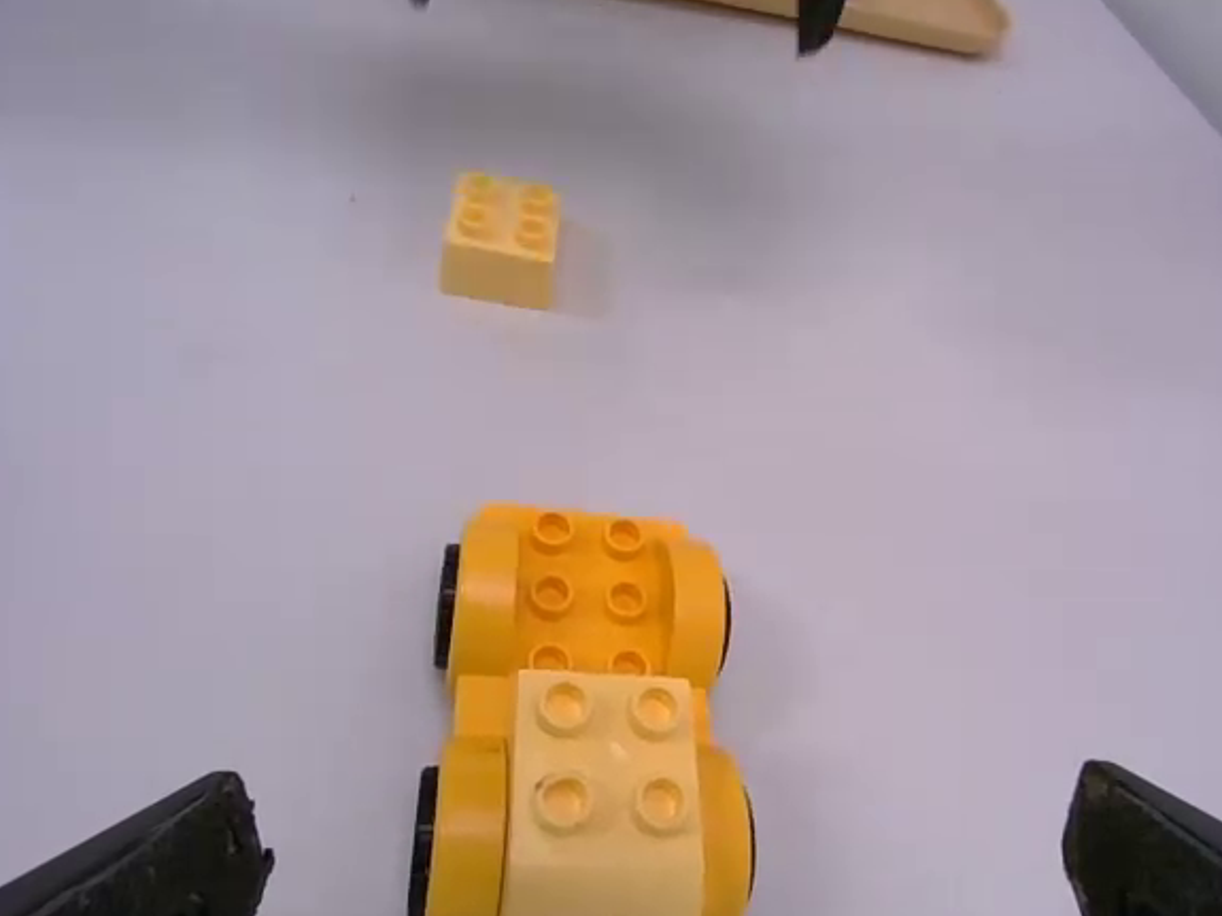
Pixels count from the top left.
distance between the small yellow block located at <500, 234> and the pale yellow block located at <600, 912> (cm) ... 18.5
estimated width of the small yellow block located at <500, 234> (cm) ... 3.2
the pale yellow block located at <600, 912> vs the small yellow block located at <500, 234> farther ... small yellow block
